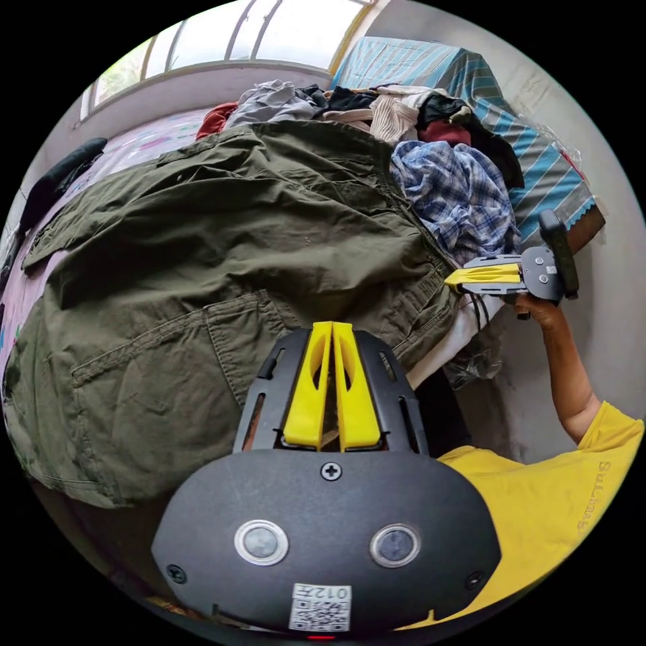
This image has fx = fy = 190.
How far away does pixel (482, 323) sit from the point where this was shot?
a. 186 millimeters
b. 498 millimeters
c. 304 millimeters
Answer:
c
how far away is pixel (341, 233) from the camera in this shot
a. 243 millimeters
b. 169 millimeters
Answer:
a
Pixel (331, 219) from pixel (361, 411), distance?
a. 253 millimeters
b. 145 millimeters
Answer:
a
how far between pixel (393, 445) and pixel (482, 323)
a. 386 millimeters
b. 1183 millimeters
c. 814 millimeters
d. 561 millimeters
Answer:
a
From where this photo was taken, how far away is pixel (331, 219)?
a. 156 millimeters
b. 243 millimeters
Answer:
b
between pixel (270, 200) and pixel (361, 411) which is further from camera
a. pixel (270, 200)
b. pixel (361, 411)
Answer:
a
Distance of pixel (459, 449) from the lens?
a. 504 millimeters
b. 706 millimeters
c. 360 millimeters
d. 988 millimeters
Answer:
c
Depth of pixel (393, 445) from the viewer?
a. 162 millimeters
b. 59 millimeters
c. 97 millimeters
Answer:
b
